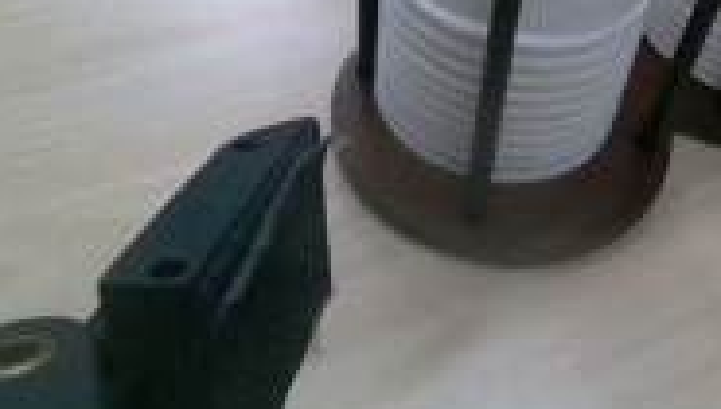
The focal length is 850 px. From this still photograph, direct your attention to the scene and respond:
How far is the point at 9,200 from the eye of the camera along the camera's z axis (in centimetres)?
24.9

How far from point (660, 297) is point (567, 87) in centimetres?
6.7

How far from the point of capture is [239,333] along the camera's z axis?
7.8 centimetres

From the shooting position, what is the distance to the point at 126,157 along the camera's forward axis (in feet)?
0.85

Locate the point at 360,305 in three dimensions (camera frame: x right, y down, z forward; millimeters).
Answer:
(1, 26, 229)

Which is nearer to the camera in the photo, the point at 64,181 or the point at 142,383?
the point at 142,383

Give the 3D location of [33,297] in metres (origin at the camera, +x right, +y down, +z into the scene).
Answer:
(-0.079, 0.022, 0.230)

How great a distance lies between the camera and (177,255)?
7.4cm

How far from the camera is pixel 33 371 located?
7.0cm

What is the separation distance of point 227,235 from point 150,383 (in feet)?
0.04

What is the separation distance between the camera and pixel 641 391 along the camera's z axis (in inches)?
8.37

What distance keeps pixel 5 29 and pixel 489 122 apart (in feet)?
0.58

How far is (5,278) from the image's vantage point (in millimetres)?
233

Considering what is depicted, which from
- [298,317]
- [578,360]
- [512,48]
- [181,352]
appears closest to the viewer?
[181,352]

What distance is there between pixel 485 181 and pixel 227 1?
0.14 meters

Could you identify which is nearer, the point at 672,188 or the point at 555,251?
the point at 555,251

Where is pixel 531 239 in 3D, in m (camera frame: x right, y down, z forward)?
(0.048, 0.010, 0.231)

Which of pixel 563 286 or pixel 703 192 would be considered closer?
pixel 563 286

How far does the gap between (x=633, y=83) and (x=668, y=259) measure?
0.06 m

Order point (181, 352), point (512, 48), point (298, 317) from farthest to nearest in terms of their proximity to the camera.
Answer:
point (512, 48), point (298, 317), point (181, 352)

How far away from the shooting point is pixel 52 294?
230mm

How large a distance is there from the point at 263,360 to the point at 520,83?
0.470ft

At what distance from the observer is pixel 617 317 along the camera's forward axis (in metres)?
0.23
